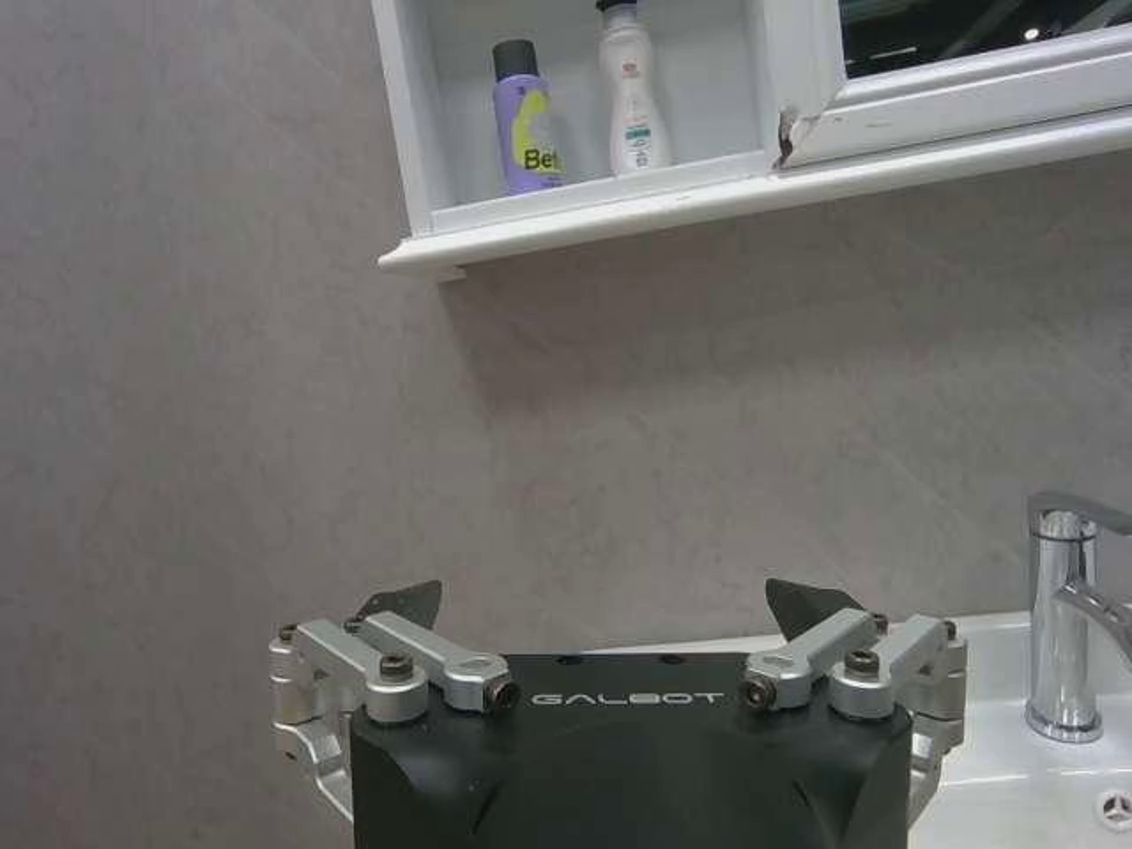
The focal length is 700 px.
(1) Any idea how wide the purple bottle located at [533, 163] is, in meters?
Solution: around 0.040 m
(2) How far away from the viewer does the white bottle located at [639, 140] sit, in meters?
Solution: around 0.539 m
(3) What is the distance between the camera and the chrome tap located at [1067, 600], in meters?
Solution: around 0.503 m
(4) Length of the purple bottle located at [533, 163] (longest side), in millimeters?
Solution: around 117 mm
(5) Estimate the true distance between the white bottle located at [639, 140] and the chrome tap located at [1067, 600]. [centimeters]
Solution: around 47.0 cm
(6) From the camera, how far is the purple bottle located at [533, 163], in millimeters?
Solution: around 535 mm
